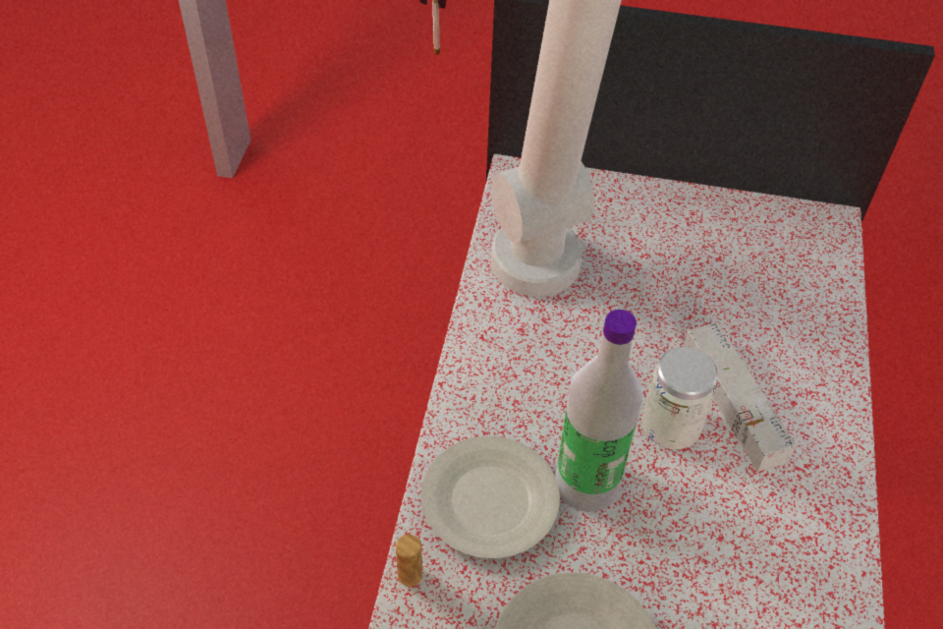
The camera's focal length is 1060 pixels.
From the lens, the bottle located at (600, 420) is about 1.08 m away.
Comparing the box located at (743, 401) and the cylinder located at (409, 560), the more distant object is the box.
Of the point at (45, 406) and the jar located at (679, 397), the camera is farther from the point at (45, 406).
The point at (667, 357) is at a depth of 1.22 m.
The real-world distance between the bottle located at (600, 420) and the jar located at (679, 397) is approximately 0.16 m.
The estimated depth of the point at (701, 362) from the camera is 1.21 m.
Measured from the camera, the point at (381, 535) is 2.05 m away.
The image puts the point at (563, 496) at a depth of 1.22 m.
